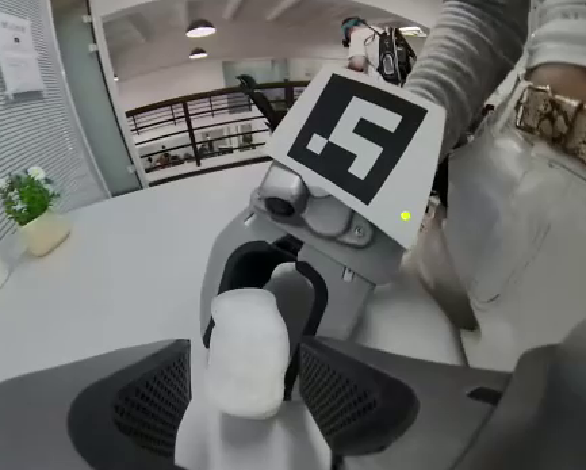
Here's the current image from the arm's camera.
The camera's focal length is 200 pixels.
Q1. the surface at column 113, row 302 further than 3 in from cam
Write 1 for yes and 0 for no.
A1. 1

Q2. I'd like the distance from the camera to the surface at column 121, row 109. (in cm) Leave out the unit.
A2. 143.6

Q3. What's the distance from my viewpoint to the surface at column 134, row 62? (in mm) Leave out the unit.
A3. 2552

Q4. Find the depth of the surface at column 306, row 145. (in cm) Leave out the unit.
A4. 11.8

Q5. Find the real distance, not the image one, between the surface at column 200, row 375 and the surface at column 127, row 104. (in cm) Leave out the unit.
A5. 516.8

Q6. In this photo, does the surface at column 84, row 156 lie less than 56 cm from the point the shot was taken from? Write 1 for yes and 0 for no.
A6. 0

